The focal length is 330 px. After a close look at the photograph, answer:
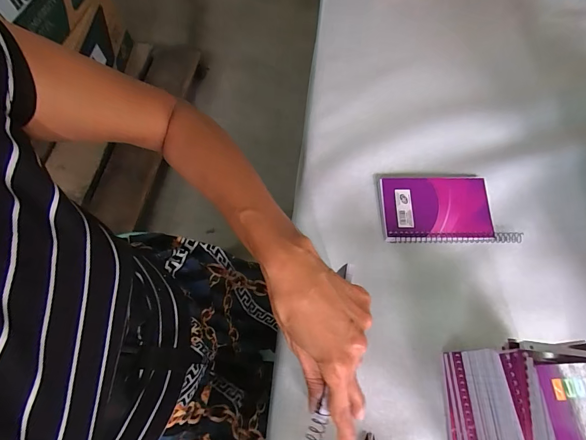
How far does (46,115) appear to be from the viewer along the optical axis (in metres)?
0.238

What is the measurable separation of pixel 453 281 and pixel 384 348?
11.3 cm

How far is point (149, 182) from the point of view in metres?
1.361

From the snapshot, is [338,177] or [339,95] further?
[339,95]

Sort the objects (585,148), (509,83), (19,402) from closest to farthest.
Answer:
(19,402), (585,148), (509,83)

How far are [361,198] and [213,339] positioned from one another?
0.287 m

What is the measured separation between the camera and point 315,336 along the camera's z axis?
0.791ft

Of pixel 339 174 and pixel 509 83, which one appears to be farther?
pixel 509 83

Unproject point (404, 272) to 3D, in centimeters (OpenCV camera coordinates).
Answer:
(13.1, 6.2, 38.9)

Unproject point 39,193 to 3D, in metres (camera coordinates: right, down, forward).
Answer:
(-0.162, -0.017, 0.212)

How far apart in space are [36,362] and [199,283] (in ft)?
0.946

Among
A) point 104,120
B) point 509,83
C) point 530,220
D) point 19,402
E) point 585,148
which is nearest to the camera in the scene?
point 19,402

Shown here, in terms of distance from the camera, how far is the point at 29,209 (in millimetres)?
203

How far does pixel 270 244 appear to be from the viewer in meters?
0.261

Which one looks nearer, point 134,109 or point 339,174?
point 134,109

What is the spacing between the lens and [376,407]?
337 mm

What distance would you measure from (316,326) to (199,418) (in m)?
0.317

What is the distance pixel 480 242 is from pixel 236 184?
0.303 metres

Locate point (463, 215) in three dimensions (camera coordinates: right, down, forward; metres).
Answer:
(0.212, -0.006, 0.412)

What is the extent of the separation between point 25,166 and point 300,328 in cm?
20.9

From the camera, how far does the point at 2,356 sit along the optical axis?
0.586 feet

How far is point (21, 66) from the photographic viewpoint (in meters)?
0.211

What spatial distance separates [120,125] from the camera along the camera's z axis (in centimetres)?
29.2
